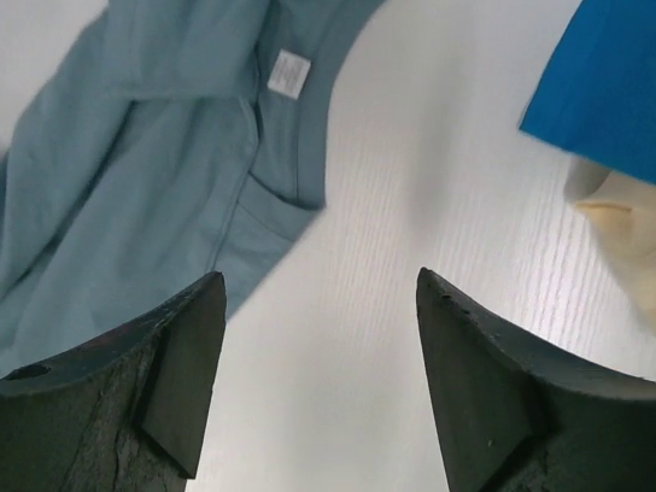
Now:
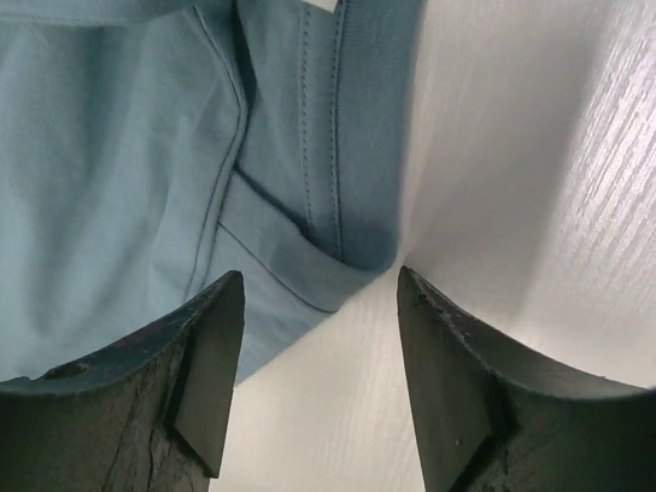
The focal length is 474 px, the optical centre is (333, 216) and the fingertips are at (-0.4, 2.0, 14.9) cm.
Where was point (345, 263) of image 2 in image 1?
[302, 208]
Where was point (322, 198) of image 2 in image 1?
[290, 180]
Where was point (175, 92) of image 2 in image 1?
[226, 136]
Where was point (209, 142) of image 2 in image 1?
[238, 159]
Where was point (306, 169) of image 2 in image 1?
[283, 168]
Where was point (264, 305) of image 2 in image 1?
[258, 244]
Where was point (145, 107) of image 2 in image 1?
[210, 144]
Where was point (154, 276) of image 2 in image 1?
[197, 238]
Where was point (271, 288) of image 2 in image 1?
[263, 233]
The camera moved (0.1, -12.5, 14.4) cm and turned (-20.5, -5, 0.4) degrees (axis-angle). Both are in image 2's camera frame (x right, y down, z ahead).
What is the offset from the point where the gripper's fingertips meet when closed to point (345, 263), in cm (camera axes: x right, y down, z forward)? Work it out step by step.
Same point in image 1: (302, 208)
Lens distortion: small
Without the rotation = (302, 208) rotated by (20.5, 5, -0.4) degrees = (342, 30)
Disparity in y = 30 - 263 = -233 px
Pixels from centre = 30 - 216 = -186 px
Depth = (focal length * move down - pixels from centre * move ahead) / disparity = (474 * (-12.5) - (-186) * 14.4) / (-233) = (-5925 - (-2678.4)) / (-233) = -3246.6 / (-233) = 13.9 cm
Right of the camera = (x - centre x) * depth / focal length = (345 - 333) * 13.9 / 474 = 0.4 cm
Down from the camera = (y - centre y) * depth / focal length = (263 - 216) * 13.9 / 474 = 1.4 cm
Offset = (right, down, depth) - fingertips = (0.4, 1.4, 13.9) - (-0.4, 2.0, 14.9) = (0.8, -0.6, -1.0) cm
Would the fingertips close on that exact spot? maybe
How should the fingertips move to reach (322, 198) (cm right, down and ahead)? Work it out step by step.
Same point in image 1: (290, 180)
Lens distortion: small
Without the rotation = (290, 180) rotated by (20.5, 5, -0.4) degrees = (329, -3)
Disparity in y = -3 - 198 = -201 px
Pixels from centre = -3 - 216 = -219 px
Depth = (focal length * move down - pixels from centre * move ahead) / disparity = (474 * (-12.5) - (-219) * 14.4) / (-201) = (-5925 - (-3153.6)) / (-201) = -2771.4 / (-201) = 13.8 cm
Right of the camera = (x - centre x) * depth / focal length = (322 - 333) * 13.8 / 474 = -0.3 cm
Down from the camera = (y - centre y) * depth / focal length = (198 - 216) * 13.8 / 474 = -0.5 cm
Offset = (right, down, depth) - fingertips = (-0.3, -0.5, 13.8) - (-0.4, 2.0, 14.9) = (0.1, -2.5, -1.1) cm
Would the fingertips close on that exact spot? no
